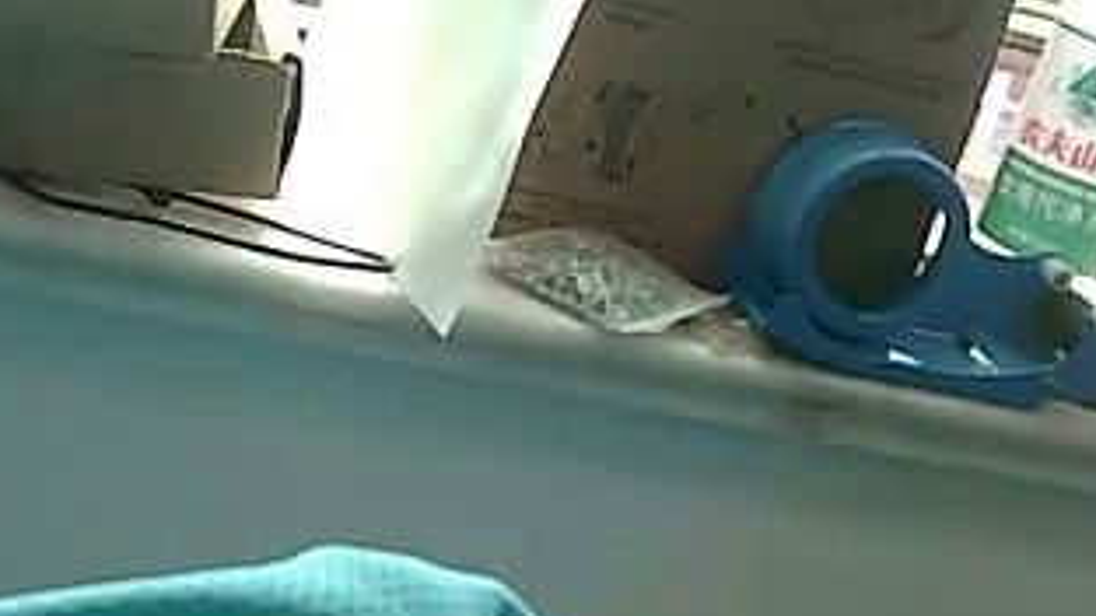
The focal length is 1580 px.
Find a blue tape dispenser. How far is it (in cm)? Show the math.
Pixel: (992, 327)
Opposite edges: (768, 177), (1039, 404)
Apparent size = sqrt((1039 - 768)**2 + (404 - 177)**2) = 354 px
Physical size ~ 13.1 cm
Depth = focal length * physical size / apparent size = 1580 * 13.1 / 354 = 58.5 cm
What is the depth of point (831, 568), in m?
0.612
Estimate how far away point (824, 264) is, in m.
0.607
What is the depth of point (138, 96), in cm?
54.2
